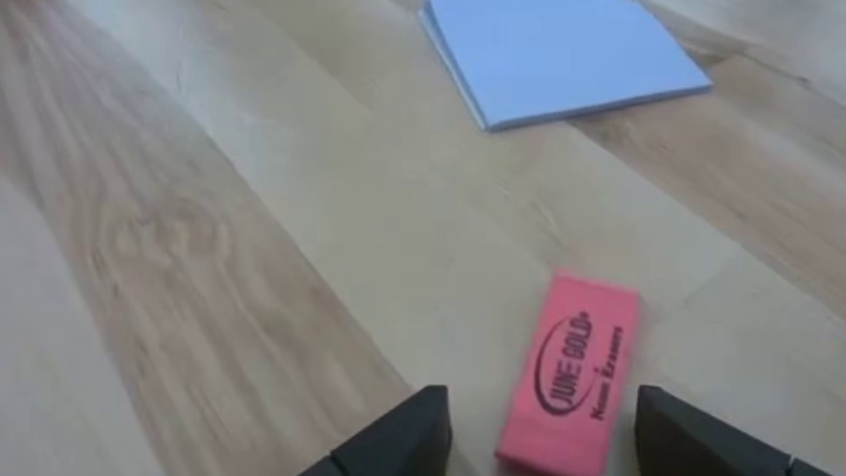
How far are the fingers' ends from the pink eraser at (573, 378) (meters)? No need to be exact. 0.01 metres
